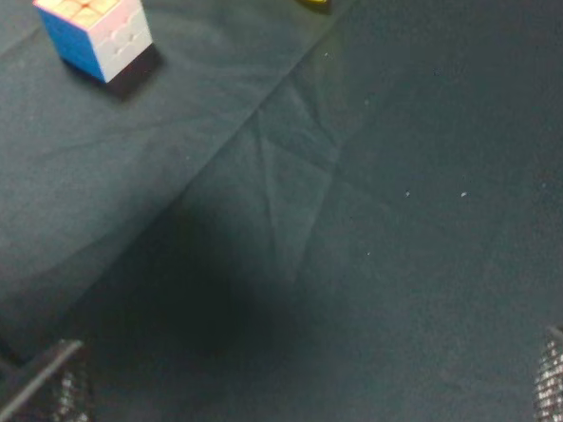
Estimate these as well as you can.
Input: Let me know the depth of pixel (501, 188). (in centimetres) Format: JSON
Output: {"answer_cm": 42.8}
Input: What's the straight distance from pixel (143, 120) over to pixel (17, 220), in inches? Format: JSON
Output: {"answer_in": 4.8}
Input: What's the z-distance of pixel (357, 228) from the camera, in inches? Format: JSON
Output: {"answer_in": 16.2}
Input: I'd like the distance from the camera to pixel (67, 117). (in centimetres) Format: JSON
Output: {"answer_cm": 46.4}
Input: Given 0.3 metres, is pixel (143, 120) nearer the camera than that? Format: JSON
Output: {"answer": false}
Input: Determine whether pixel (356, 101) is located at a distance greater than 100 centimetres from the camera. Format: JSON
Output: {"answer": false}
